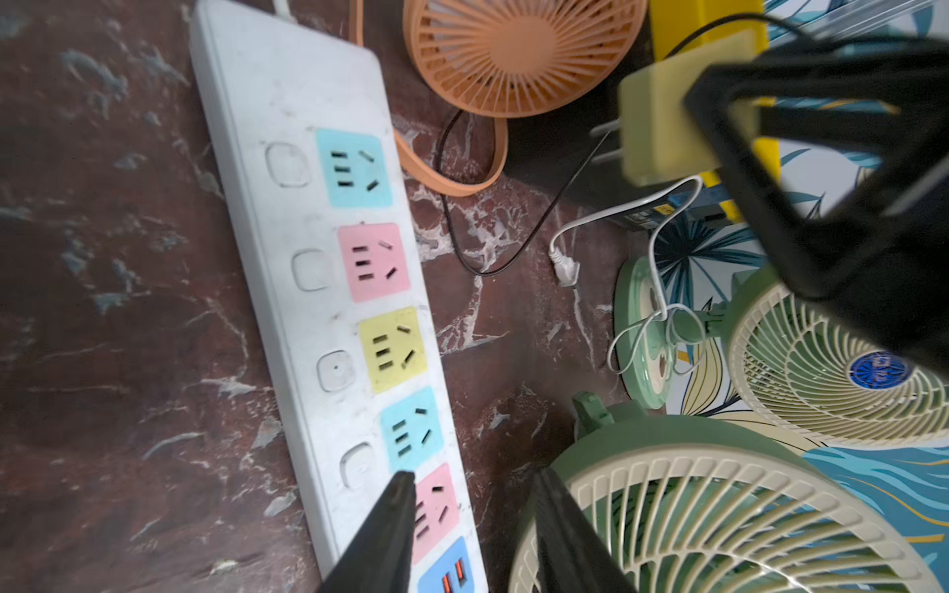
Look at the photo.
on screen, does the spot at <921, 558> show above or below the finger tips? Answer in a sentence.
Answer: The spot at <921, 558> appears below the finger tips in the image.
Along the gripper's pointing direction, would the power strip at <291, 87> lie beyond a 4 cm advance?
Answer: yep
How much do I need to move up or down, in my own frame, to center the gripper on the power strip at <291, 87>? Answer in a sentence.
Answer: To bring the jaws onto the power strip at <291, 87> vertically in the wrist view, the gripper should travel 9.8 cm up.
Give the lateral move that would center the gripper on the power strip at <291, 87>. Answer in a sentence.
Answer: With respect to the gripper tips, the lateral displacement of the power strip at <291, 87> is 7.8 cm to the left.
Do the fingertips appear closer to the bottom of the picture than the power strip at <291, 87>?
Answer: Yep.
